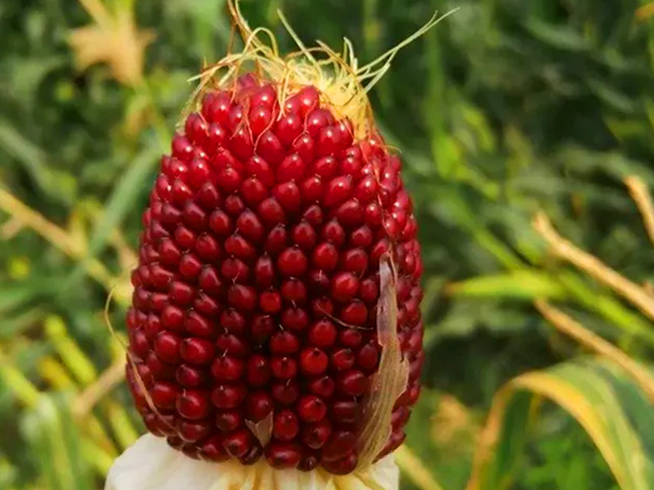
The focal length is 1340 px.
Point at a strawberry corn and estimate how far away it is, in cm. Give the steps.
Pixel: (270, 283)
Edges: (256, 461), (279, 85)
Apparent span = sqrt((279 - 256)**2 + (461 - 85)**2) = 377 px
Real span ~ 5.6 cm
Depth = focal length * real span / apparent span = 1340 * 5.6 / 377 = 19.9 cm
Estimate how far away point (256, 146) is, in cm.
19.6
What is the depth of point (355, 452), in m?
0.202
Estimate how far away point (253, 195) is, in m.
0.195
